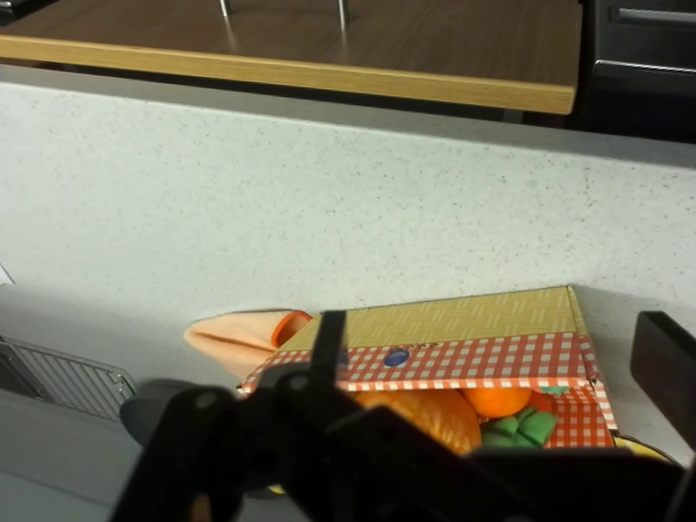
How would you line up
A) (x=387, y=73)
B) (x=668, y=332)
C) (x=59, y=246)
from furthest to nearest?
1. (x=59, y=246)
2. (x=387, y=73)
3. (x=668, y=332)

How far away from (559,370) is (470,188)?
0.123 metres

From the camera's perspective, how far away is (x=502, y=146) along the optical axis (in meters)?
0.315

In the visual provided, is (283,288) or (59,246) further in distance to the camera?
(59,246)

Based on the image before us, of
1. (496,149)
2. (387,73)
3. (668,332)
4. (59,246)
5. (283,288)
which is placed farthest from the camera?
(59,246)

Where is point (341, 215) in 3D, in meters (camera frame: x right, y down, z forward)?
(-0.004, -0.033, 0.389)

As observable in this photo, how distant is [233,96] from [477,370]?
0.809 ft

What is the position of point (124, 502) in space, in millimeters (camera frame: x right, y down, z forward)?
(-35, 38, 86)

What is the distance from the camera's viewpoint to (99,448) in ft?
2.838

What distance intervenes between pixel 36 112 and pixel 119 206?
9.2 centimetres

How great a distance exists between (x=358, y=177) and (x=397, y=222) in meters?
0.043

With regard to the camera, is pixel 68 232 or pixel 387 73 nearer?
pixel 387 73

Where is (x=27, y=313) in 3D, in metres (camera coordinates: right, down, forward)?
(-0.392, 0.065, 0.683)

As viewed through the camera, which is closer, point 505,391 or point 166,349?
point 505,391

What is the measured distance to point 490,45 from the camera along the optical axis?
1.302 ft

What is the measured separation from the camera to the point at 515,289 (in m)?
0.382

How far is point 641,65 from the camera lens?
1.040 ft

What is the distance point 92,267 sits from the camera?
557 mm

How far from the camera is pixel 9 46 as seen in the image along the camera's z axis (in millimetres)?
477

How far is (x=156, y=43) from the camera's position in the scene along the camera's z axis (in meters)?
0.442

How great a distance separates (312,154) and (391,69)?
8.4 centimetres

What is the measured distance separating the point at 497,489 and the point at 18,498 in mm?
968

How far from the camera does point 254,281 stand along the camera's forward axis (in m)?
0.479
